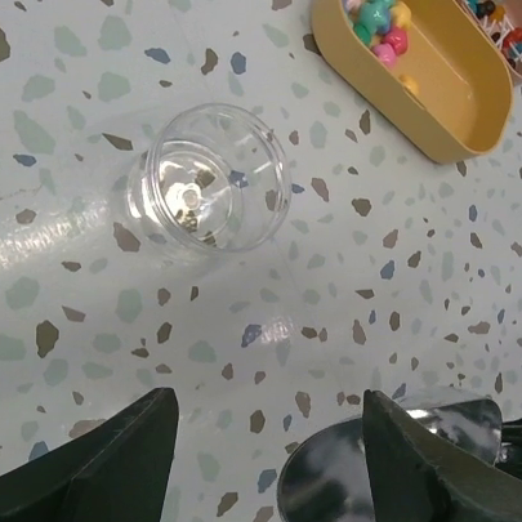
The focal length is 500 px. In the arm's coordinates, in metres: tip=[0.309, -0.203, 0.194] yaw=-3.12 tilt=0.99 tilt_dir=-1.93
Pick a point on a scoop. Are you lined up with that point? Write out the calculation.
Scoop: pixel (328, 486)
Going straight down, the gripper lands at: (131, 364)
Error right in the picture: about 0.024 m
Error up in the picture: about -0.032 m
Picture right, in the arm's axes = (cos(yaw), sin(yaw)) = (cos(-3.12), sin(-3.12)) = (-1.000, -0.022)
Picture up, in the arm's axes = (-sin(yaw), cos(yaw)) = (0.022, -1.000)
Move = error right * picture right + error up * picture up = 0.024 * (-1.000, -0.022) + (-0.032) * (0.022, -1.000) = (-0.025, 0.031) m
New position = tip + move = (0.309, -0.203) + (-0.025, 0.031) = (0.284, -0.172) m
Length of the move = sqrt((-0.025)^2 + 0.031^2) = 0.040 m
Lined up (within 0.02 m)? 0.040 >= 0.02, so no
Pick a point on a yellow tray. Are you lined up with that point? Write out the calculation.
Yellow tray: pixel (442, 97)
Going straight down, the gripper lands at: (131, 364)
Error right in the picture: about 0.264 m
Error up in the picture: about 0.231 m
Picture right, in the arm's axes = (cos(yaw), sin(yaw)) = (cos(-3.12), sin(-3.12)) = (-1.000, -0.022)
Picture up, in the arm's axes = (-sin(yaw), cos(yaw)) = (0.022, -1.000)
Move = error right * picture right + error up * picture up = 0.264 * (-1.000, -0.022) + 0.231 * (0.022, -1.000) = (-0.259, -0.237) m
New position = tip + move = (0.309, -0.203) + (-0.259, -0.237) = (0.050, -0.440) m
Length of the move = sqrt((-0.259)^2 + (-0.237)^2) = 0.351 m
Lined up (within 0.02 m)? 0.351 >= 0.02, so no
